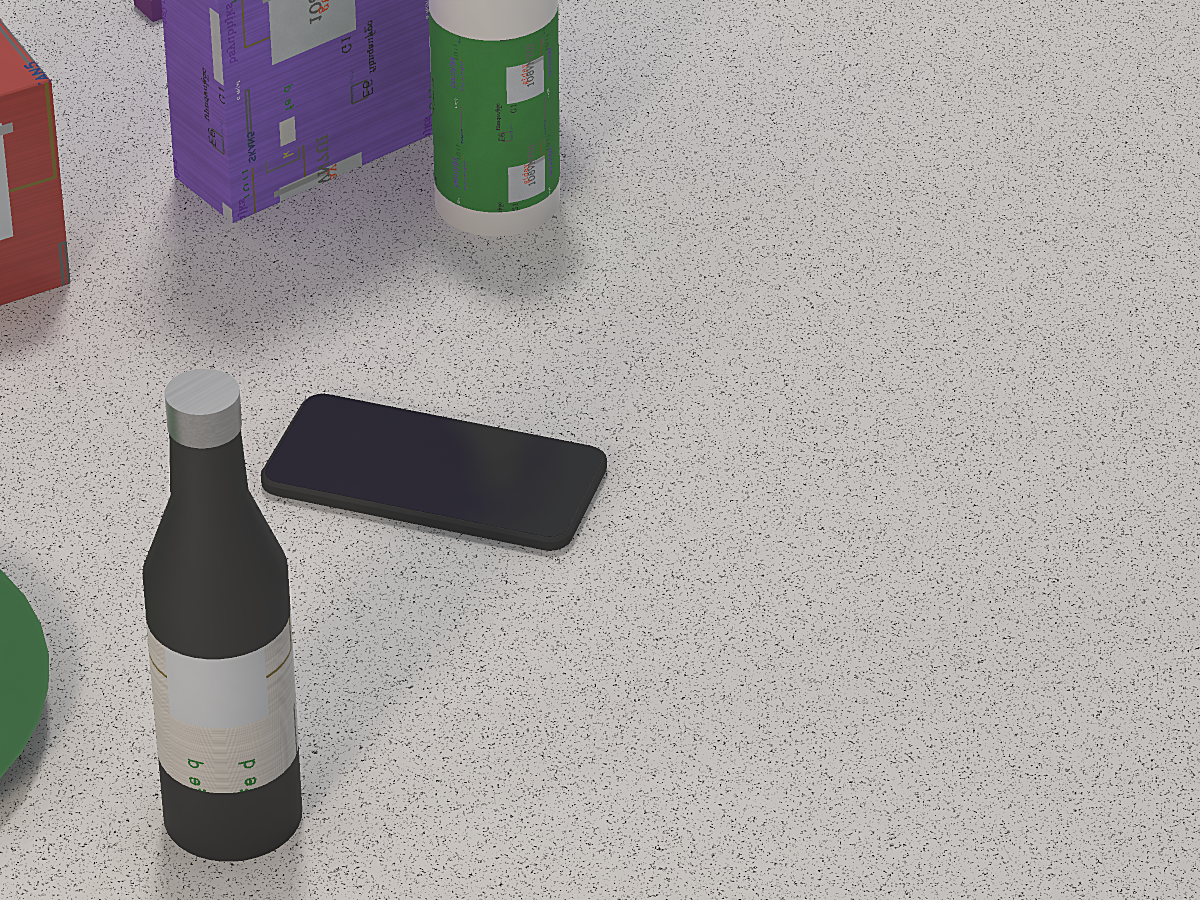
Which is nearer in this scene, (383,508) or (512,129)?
(383,508)

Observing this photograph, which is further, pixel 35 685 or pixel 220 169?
pixel 220 169

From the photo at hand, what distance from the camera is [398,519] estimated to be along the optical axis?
2078mm

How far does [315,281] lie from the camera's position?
222.7cm

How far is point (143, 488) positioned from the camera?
6.890 ft

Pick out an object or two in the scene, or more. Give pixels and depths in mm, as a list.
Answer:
- phone (435,471): 2096 mm

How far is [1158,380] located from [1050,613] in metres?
0.18

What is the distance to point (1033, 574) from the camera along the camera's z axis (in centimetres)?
205.0

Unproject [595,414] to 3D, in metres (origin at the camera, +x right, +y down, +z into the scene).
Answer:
(-0.002, -0.017, 2.143)

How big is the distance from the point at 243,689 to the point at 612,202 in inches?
20.22

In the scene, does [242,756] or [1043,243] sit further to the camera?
[1043,243]

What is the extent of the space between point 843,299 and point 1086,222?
0.14m

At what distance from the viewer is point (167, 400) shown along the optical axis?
69.99 inches

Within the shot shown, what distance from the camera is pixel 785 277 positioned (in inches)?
87.76

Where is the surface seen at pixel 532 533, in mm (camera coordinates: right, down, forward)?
(-31, 39, 2061)

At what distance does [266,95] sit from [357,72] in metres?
0.06

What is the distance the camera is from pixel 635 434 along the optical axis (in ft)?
6.99

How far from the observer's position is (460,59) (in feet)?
7.20
